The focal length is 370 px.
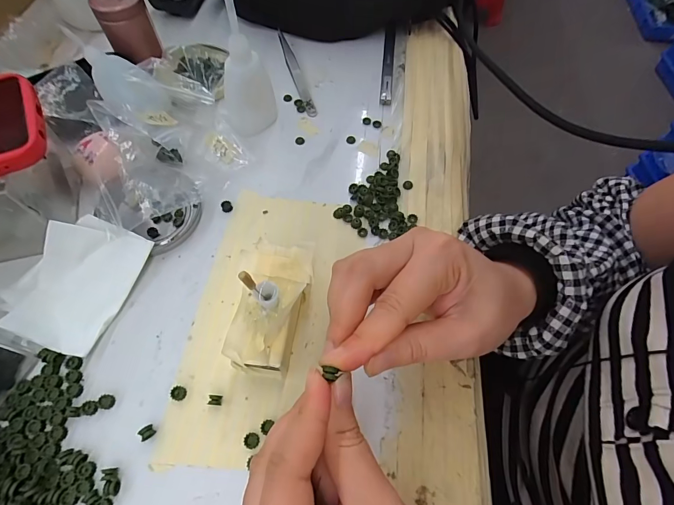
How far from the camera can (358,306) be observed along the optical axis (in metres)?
0.180

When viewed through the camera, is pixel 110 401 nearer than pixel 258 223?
Yes

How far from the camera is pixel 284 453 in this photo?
14.3cm

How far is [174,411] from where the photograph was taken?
23.1 centimetres

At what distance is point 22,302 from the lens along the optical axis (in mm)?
247

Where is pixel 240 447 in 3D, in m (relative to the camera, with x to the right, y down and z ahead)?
(-0.059, 0.119, 0.223)

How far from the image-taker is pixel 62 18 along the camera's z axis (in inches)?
15.59

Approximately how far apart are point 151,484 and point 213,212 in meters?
0.187

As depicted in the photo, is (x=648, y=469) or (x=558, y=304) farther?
(x=558, y=304)

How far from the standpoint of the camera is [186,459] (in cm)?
21.8

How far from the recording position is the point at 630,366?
8.30 inches

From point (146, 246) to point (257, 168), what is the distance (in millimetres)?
108

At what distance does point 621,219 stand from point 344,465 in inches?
12.06

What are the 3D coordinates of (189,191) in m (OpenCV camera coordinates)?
(-0.122, -0.051, 0.303)

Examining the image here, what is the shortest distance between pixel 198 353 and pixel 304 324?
7.4 centimetres

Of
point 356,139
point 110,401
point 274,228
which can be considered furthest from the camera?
point 356,139

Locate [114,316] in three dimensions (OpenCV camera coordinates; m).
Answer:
(-0.154, 0.044, 0.254)

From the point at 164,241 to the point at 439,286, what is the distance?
215 millimetres

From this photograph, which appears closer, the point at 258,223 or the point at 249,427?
the point at 249,427

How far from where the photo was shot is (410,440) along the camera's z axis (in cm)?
22.6

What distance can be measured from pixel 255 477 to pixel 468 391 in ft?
0.488

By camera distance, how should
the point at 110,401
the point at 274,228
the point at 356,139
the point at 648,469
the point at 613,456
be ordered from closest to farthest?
the point at 648,469 < the point at 613,456 < the point at 110,401 < the point at 274,228 < the point at 356,139

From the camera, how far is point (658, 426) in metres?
0.182
